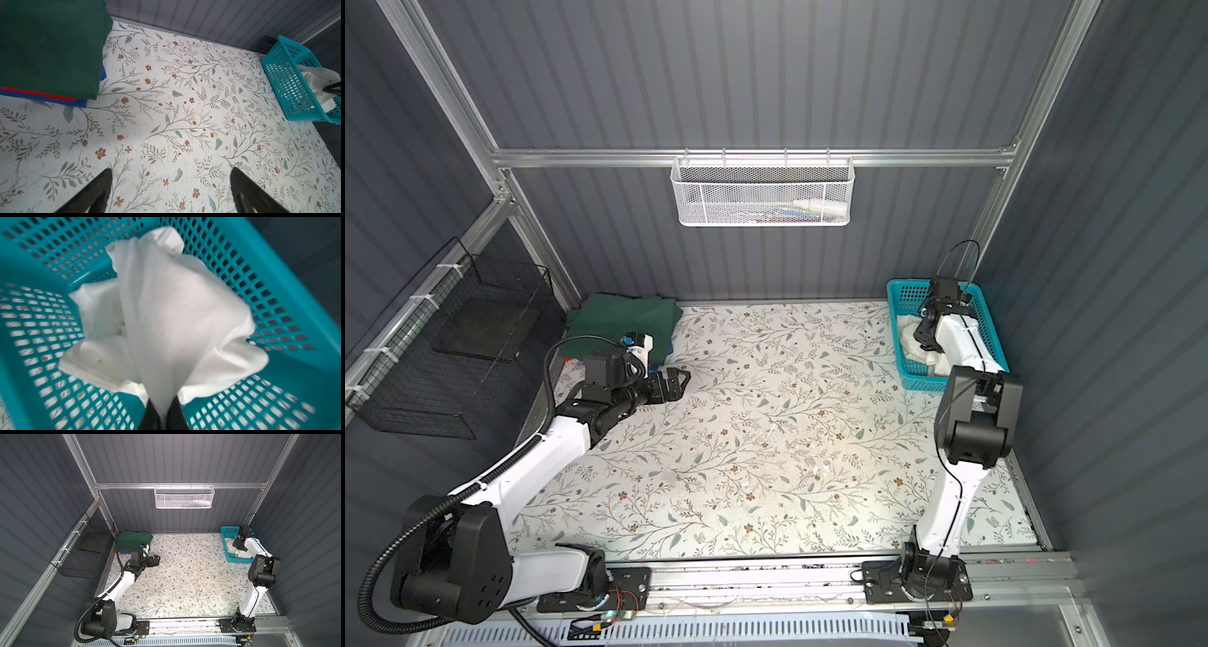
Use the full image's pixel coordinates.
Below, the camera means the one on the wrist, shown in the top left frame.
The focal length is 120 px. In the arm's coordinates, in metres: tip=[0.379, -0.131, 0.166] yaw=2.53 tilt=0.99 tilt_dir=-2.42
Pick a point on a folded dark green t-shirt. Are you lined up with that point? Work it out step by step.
Folded dark green t-shirt: at (50, 46)
Spot straight below the gripper: (141, 174)
Offset right in the picture ≈ -0.172 m
Offset up in the picture ≈ 0.171 m
Picture right, in the arm's axes = (cos(yaw), sin(yaw)) = (cos(2.53), sin(2.53)) = (-0.819, 0.574)
Picture up, in the arm's axes = (-sin(yaw), cos(yaw)) = (-0.574, -0.819)
Move = offset right × picture right + offset up × picture up = -0.172 × (-0.819, 0.574) + 0.171 × (-0.574, -0.819) = (0.043, -0.239) m
New position = tip + move = (0.379, -0.131) + (0.043, -0.239) = (0.422, -0.370) m
Distance to move = √(0.043² + (-0.239)²) = 0.243 m
Lined up (within 0.02 m)? 0.243 ≥ 0.02, so no
